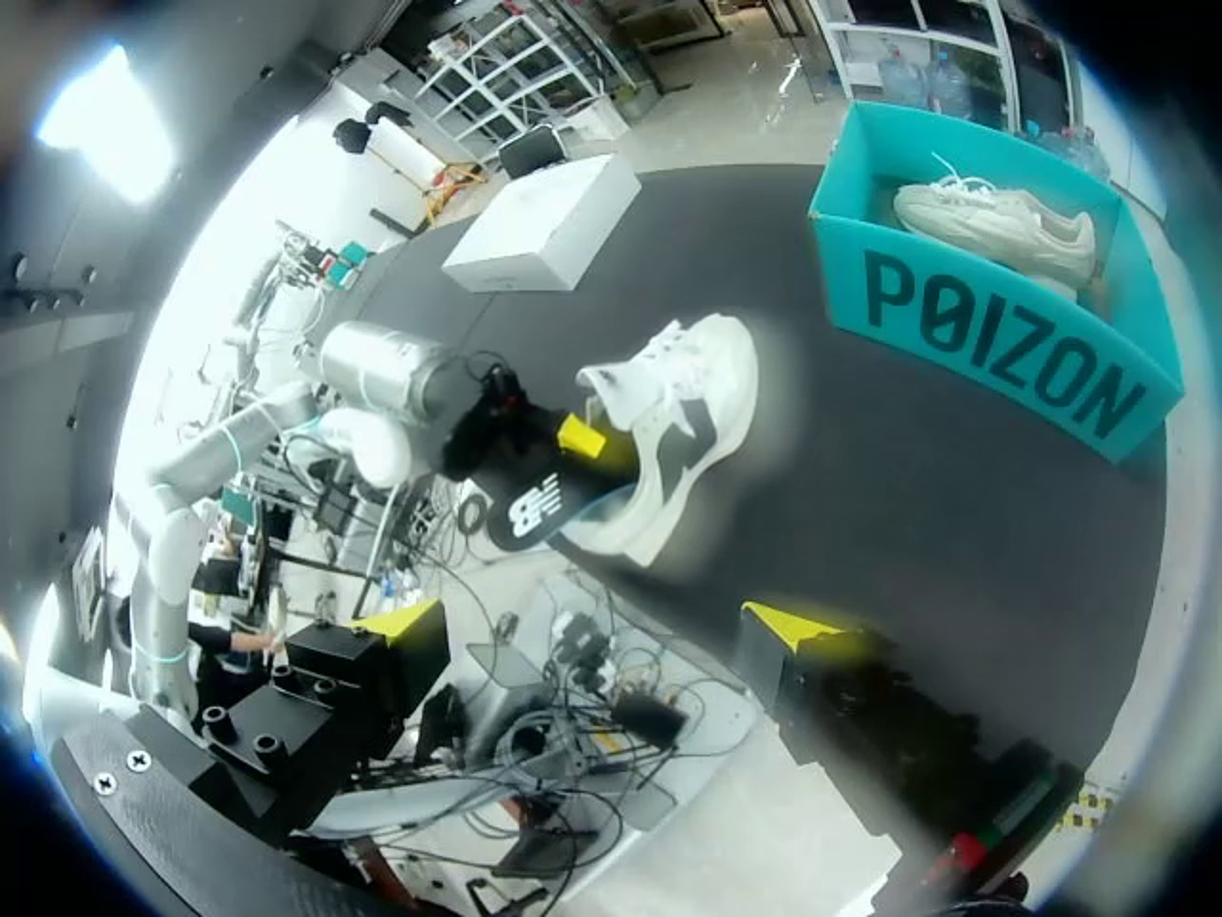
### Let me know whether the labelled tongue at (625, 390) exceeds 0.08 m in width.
No

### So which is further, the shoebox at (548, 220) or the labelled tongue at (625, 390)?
Farther: the shoebox

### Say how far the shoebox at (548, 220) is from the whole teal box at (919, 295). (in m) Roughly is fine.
It comes to 0.58 m.

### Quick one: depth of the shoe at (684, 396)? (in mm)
Close to 362 mm.

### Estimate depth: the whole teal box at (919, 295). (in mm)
Its depth is about 242 mm.

